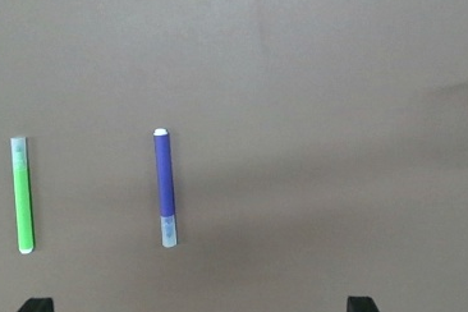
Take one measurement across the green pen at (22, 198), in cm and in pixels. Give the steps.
Actual size ≈ 13.3 cm
Endpoints: (17, 137), (27, 253)
Size in pixels = √((27 − 17)² + (253 − 137)²) = 116 px
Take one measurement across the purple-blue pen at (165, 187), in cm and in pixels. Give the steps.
Actual size ≈ 13.5 cm
Endpoints: (161, 128), (170, 246)
Size in pixels = √((170 − 161)² + (246 − 128)²) = 118 px
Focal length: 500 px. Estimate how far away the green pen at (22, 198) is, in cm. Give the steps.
Depth = focal length × actual size / size in pixels = 500 × 13.3 / 116 = 57.3 cm
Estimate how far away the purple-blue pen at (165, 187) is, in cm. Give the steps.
Depth = focal length × actual size / size in pixels = 500 × 13.5 / 118 = 57.2 cm
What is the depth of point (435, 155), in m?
0.544
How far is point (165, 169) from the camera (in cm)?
54.3
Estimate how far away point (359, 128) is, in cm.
54.2
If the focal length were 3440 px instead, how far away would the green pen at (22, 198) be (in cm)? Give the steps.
Depth = focal length × actual size / size in pixels = 3440 × 13.3 / 116 = 394.4 cm
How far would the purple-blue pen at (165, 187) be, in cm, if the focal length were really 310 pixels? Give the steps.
Depth = focal length × actual size / size in pixels = 310 × 13.5 / 118 = 35.5 cm
